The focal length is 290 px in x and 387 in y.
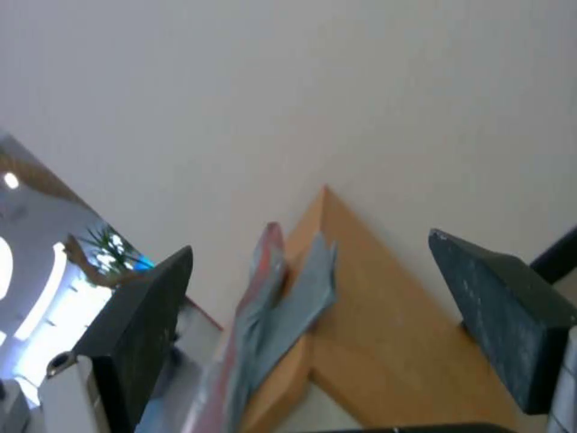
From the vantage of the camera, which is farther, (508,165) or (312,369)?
(508,165)

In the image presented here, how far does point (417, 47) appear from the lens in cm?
50.5

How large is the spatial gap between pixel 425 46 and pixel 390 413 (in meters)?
0.444

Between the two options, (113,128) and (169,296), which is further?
(113,128)

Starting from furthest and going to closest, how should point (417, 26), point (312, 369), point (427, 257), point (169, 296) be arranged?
point (427, 257) > point (417, 26) > point (312, 369) > point (169, 296)

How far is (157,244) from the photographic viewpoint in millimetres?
720

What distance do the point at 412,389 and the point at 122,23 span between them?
0.687 meters

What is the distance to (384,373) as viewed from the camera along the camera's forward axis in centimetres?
37.1

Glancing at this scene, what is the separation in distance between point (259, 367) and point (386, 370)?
0.171 meters

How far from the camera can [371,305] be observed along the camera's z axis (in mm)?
448

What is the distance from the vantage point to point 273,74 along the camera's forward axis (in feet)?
1.808

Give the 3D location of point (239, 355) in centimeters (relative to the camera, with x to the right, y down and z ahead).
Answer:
(-5.6, 11.6, 33.1)

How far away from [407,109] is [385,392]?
1.235 ft

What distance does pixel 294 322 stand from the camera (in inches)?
12.92

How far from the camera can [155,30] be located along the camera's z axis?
0.553 m

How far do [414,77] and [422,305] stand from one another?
33.3cm

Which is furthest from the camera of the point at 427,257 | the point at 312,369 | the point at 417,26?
the point at 427,257

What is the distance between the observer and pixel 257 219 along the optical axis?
656 millimetres

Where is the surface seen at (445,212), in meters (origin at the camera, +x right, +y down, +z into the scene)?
(0.320, -0.011, 0.595)

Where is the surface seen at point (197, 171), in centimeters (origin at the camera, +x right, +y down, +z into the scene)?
(-19.9, -7.9, 63.9)

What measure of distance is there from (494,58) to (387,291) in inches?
13.85

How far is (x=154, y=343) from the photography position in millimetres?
93

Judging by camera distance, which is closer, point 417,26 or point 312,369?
point 312,369
